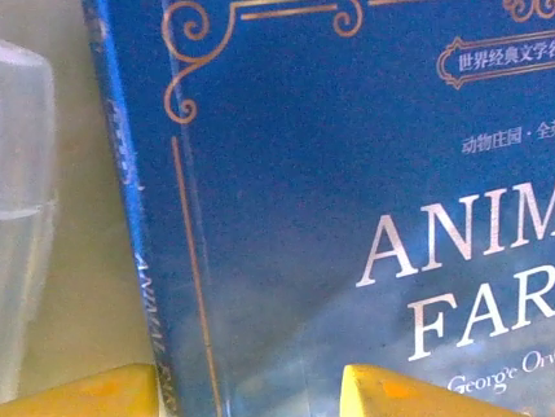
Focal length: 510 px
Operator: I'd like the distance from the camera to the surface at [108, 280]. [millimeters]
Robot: 93 millimeters.
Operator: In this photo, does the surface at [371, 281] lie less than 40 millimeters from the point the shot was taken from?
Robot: No.
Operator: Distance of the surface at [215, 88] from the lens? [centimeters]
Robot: 7.4 centimeters.
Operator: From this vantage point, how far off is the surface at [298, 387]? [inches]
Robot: 3.7 inches.
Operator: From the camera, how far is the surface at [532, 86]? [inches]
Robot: 3.7 inches.
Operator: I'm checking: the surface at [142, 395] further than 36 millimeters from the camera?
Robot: Yes.
